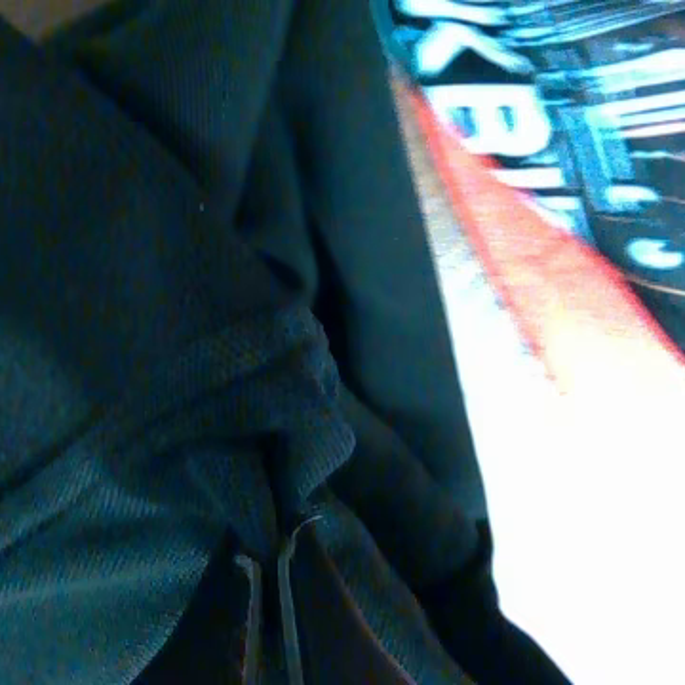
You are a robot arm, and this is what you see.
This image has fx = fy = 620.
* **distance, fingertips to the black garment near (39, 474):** 5.5 cm
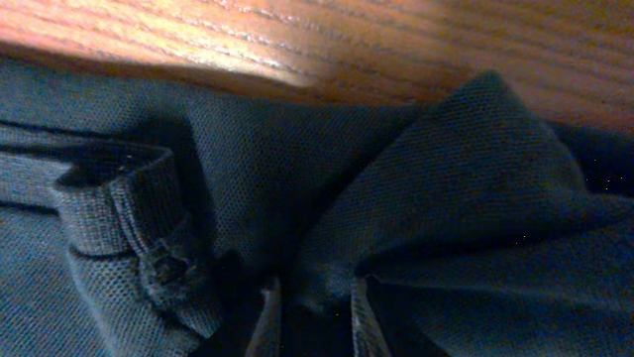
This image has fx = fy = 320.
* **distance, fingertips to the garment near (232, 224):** 3.4 cm
